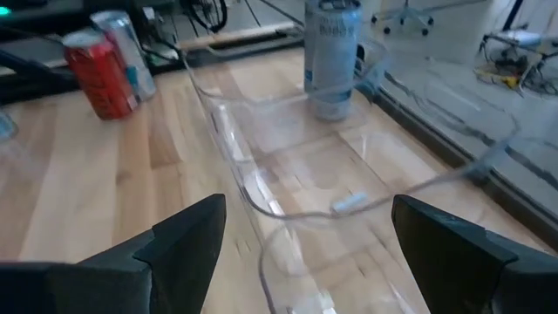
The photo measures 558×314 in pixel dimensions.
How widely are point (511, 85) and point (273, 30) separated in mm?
2365

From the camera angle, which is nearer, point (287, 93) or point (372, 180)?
point (372, 180)

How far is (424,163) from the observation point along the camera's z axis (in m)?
0.367

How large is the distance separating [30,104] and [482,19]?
4255 millimetres

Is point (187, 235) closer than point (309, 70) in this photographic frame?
Yes

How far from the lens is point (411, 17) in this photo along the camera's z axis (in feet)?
10.867

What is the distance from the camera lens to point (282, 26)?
0.754 meters

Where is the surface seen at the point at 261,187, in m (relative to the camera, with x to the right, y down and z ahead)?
(-0.026, 0.036, 0.346)

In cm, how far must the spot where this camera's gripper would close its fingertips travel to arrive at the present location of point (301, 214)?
21.0

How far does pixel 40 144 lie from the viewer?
1.389 feet

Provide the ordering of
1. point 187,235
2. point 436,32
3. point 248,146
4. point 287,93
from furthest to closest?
1. point 436,32
2. point 287,93
3. point 248,146
4. point 187,235

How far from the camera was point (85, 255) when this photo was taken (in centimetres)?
28.4

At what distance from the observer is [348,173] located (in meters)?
0.359

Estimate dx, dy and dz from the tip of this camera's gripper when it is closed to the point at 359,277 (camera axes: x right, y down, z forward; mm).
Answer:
(60, 91, 150)

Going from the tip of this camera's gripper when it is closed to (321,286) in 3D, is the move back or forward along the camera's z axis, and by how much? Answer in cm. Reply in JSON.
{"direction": "forward", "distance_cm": 14.5}

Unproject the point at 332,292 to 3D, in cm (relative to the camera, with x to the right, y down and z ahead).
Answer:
(4.4, 11.8, 25.0)

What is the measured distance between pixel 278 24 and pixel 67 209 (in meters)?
0.653

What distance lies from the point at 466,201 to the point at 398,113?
16.8 cm

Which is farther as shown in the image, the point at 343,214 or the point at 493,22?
the point at 493,22

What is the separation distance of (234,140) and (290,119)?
0.324 feet

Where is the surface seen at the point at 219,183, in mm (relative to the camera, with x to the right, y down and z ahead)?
(-79, 31, 353)

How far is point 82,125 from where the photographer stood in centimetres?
45.8

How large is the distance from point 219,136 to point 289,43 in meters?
0.356

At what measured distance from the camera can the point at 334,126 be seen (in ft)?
1.419

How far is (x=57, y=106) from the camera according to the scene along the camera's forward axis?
502 mm

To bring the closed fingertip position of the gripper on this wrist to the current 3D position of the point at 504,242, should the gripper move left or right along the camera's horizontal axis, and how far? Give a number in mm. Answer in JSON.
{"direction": "right", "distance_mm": 44}

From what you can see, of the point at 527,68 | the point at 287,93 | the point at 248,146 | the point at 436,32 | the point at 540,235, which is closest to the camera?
the point at 540,235
